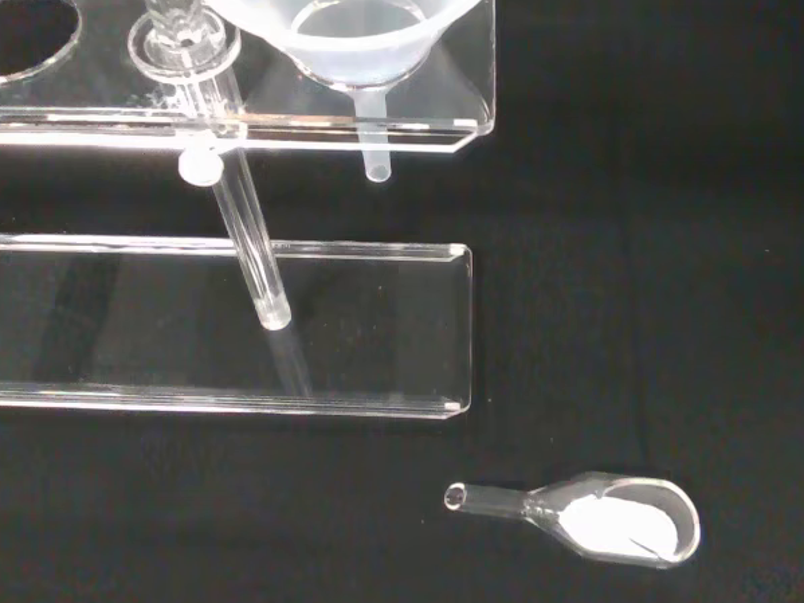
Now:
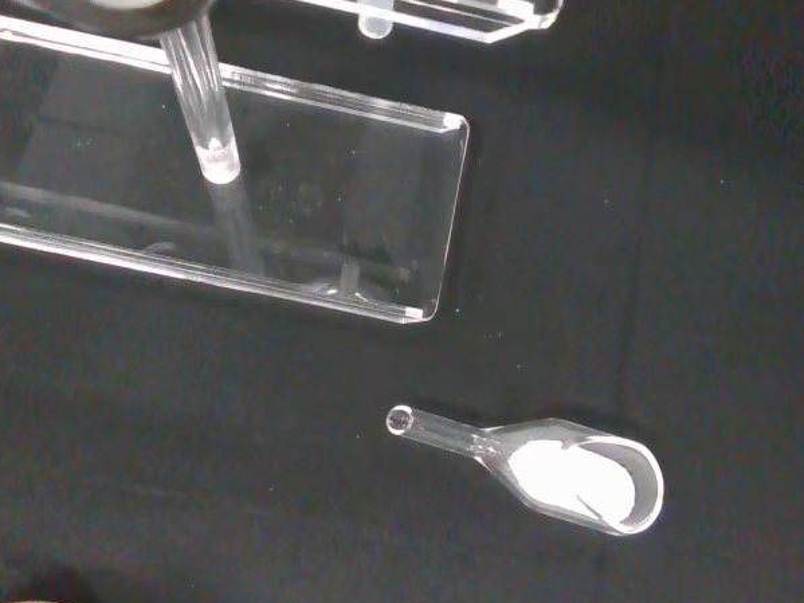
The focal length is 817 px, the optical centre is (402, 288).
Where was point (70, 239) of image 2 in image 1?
[157, 396]
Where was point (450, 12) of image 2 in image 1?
[423, 136]
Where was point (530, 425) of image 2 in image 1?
[570, 481]
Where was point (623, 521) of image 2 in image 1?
[674, 553]
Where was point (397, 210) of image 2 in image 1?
[423, 327]
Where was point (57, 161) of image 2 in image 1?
[142, 337]
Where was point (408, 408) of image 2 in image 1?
[461, 485]
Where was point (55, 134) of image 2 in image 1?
[139, 317]
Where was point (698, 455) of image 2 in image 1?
[726, 489]
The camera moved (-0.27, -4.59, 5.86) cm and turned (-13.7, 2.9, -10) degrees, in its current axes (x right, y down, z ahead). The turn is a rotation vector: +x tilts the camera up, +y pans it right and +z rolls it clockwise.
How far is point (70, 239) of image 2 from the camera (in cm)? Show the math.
Match in image 1: (157, 396)
Lens distortion: small
Corrected for the turn = (157, 396) rotated by (13.7, -2.9, 10) degrees = (112, 152)
Disparity in y = 152 - 239 = -87 px
Pixels from centre = 152 - 288 = -136 px
Depth = (focal length * move down - pixels from centre * move ahead) / disparity = (817 * (-4.59) - (-136) * 5.86) / (-87) = (-3750.03 - (-796.96)) / (-87) = -2953.07 / (-87) = 33.9 cm
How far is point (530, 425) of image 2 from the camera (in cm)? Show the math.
Match in image 1: (570, 481)
Lens distortion: small
Corrected for the turn = (570, 481) rotated by (13.7, -2.9, 10) degrees = (505, 304)
Disparity in y = 304 - 425 = -121 px
Pixels from centre = 304 - 288 = 16 px
Depth = (focal length * move down - pixels from centre * move ahead) / disparity = (817 * (-4.59) - 16 * 5.86) / (-121) = (-3750.03 - 93.76) / (-121) = -3843.79 / (-121) = 31.8 cm
